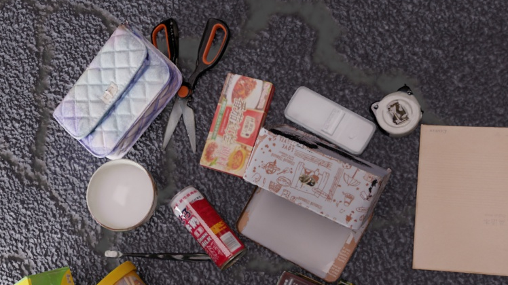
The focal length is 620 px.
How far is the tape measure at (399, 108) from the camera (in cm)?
90.9
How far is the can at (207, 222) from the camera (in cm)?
95.8
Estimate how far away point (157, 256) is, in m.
0.989
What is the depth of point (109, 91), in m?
0.953
